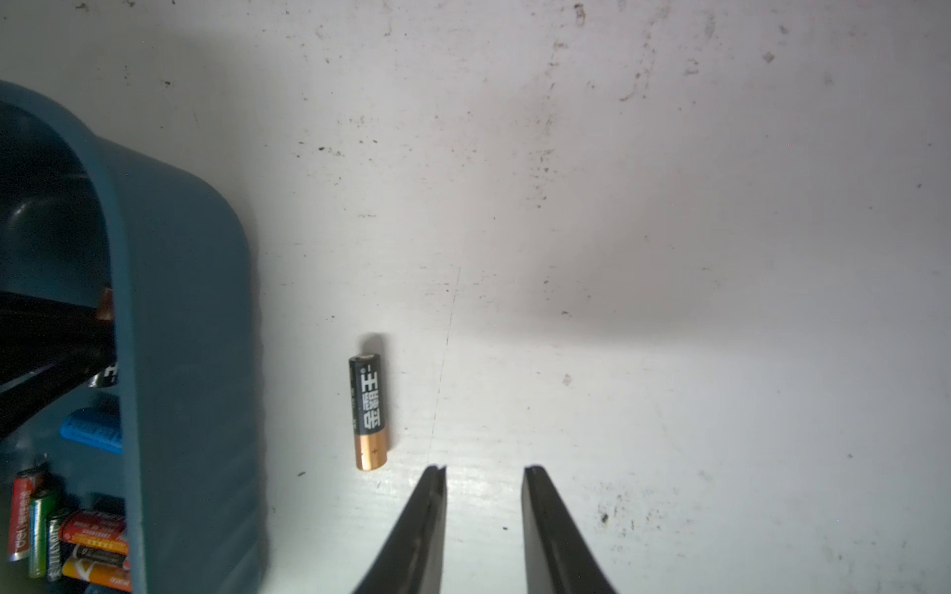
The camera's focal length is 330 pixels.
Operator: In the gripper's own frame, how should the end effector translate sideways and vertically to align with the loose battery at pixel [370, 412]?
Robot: left by 4.9 cm, down by 2.3 cm
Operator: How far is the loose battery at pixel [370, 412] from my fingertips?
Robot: 7.3 cm
